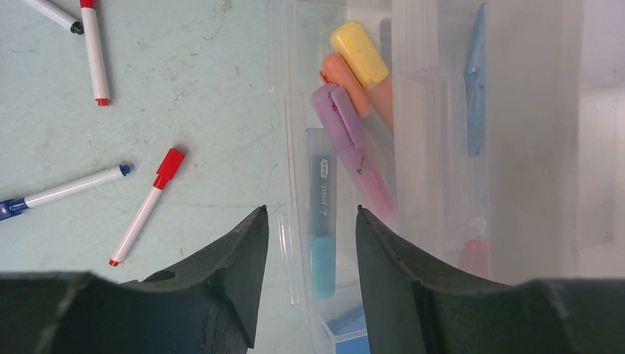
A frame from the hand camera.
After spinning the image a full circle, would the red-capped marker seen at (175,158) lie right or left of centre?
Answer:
left
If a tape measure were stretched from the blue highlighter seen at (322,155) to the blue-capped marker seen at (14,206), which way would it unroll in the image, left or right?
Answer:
left
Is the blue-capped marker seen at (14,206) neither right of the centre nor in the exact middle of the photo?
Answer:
yes
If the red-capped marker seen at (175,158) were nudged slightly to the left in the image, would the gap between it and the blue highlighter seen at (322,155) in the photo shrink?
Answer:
no
